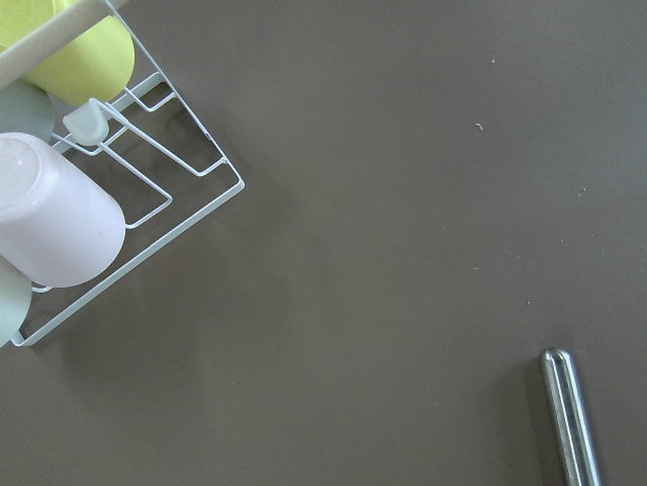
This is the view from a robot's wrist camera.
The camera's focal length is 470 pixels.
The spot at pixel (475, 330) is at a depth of 0.375 meters.
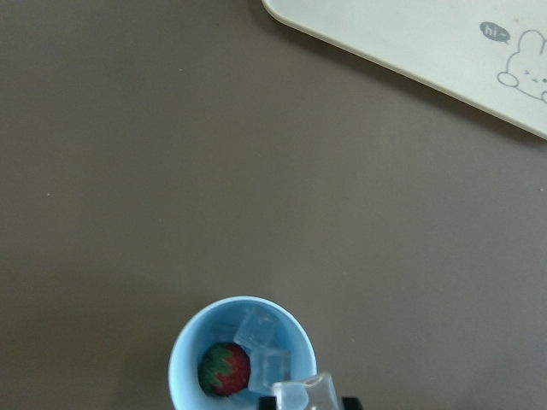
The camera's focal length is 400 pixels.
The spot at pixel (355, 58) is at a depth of 0.310 meters.
